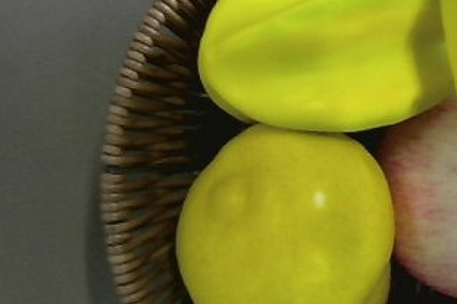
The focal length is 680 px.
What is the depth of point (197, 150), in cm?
27.1
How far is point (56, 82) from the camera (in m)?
0.27
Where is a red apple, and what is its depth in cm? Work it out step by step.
Pixel: (422, 150)
Endpoints: (416, 117), (447, 293)
Size in pixels = √((447 − 416)² + (293 − 117)²) = 179 px
Real size ≈ 6.3 cm
Distance = focal length × real size ÷ size in pixels = 680 × 6.3 ÷ 179 = 23.9 cm
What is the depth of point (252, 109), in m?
0.23
